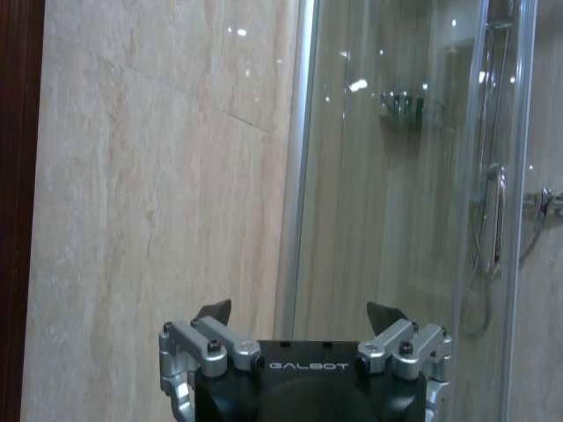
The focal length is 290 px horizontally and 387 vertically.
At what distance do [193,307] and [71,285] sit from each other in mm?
200

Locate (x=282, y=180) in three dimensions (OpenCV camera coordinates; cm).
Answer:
(-0.7, -6.3, 71.4)

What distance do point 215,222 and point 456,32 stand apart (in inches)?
21.72

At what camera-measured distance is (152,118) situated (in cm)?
44.3

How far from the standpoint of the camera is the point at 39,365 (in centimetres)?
35.7

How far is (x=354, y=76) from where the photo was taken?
2.253ft

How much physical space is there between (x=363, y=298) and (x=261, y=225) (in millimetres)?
262

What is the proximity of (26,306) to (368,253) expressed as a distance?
57.7 cm

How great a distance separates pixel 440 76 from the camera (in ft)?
1.902

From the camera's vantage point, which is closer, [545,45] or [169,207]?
[169,207]

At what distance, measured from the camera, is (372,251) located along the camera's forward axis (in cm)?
63.7

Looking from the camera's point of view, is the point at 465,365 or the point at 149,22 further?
the point at 465,365

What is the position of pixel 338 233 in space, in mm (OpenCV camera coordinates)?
(125, 34, 685)

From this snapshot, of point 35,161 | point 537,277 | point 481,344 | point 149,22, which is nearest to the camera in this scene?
point 35,161

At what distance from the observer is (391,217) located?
62.0cm

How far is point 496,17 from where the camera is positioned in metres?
0.520

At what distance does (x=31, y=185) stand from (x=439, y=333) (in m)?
0.412

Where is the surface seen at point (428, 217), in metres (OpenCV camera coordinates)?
(0.290, 0.005, 0.579)

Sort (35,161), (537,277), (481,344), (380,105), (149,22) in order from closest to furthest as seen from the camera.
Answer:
(35,161) → (149,22) → (481,344) → (380,105) → (537,277)

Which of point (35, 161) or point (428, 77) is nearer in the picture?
point (35, 161)

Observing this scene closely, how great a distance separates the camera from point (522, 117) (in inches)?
20.20

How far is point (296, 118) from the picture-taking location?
0.719 m

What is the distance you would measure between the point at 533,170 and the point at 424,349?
1.388 meters
